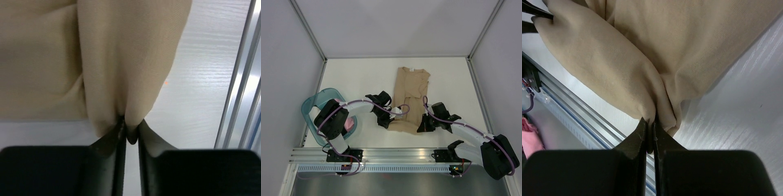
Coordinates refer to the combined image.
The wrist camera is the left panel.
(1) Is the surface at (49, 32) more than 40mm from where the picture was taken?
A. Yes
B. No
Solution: A
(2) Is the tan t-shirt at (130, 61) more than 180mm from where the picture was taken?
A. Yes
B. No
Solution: B
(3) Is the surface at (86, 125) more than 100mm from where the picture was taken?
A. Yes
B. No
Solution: A
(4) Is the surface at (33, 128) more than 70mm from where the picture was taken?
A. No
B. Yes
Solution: B
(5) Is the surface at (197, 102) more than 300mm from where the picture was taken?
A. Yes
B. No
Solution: B
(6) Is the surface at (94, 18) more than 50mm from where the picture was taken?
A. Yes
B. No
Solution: A
